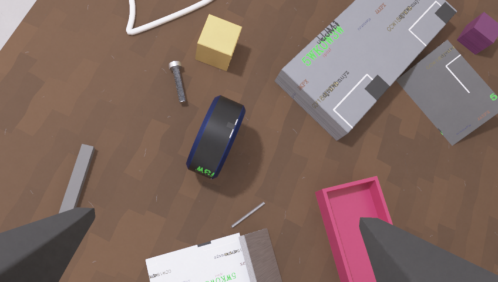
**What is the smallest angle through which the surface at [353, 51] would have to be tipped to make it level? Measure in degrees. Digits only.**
0

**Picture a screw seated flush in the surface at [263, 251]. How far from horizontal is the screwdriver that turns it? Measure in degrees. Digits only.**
29

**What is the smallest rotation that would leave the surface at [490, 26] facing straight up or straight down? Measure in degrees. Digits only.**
0

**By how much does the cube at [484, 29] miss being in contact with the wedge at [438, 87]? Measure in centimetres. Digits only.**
5.9

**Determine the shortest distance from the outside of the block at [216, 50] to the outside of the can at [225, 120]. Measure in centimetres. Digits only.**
5.5

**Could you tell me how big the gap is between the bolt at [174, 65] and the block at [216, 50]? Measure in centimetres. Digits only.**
1.9

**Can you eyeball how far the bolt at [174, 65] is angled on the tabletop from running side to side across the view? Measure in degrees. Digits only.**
76

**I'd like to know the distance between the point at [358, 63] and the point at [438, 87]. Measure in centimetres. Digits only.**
12.2

